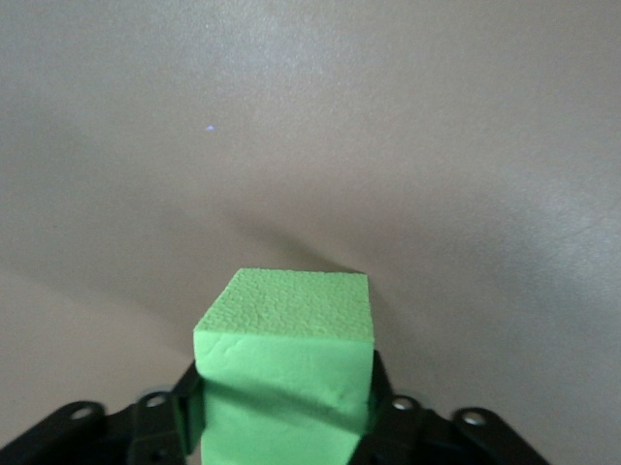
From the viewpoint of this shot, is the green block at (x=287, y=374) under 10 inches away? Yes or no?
yes
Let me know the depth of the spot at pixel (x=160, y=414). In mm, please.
107 millimetres
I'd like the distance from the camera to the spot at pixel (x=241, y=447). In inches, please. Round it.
5 inches
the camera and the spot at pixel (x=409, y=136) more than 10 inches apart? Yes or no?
no
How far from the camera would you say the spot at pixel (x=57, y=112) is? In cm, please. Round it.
17 centimetres
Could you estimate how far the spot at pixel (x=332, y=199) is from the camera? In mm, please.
168 millimetres
